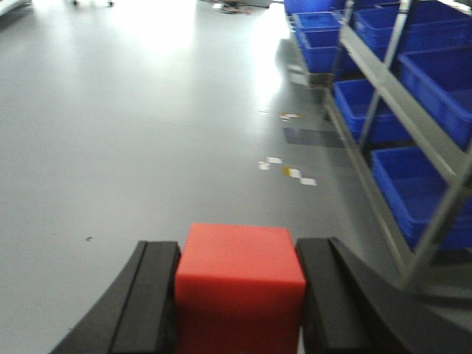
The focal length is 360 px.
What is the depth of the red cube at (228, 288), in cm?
9.5
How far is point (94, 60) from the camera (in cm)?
273.9
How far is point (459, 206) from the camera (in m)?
1.04
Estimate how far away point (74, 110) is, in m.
2.12
